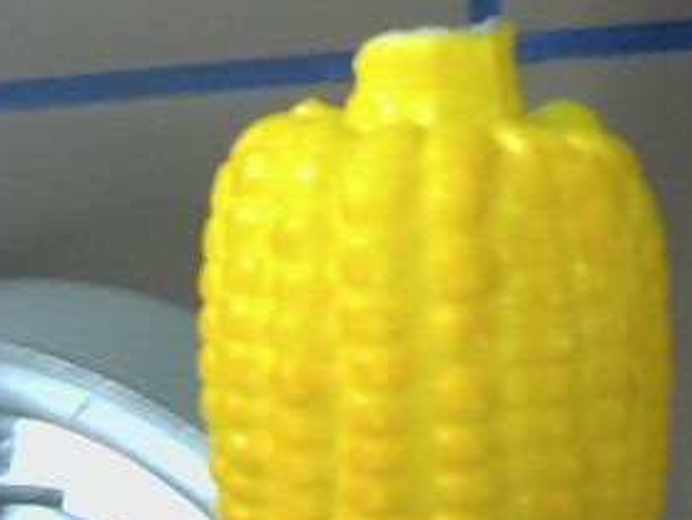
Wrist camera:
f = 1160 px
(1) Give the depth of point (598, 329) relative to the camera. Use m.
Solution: ~0.126 meters
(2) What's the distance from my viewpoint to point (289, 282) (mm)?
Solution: ~127 millimeters
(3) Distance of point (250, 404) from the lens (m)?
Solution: ~0.131 meters
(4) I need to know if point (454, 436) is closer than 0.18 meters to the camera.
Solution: yes
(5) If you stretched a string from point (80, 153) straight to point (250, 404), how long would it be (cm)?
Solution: ~25.5 centimeters
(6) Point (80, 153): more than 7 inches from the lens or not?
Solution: yes
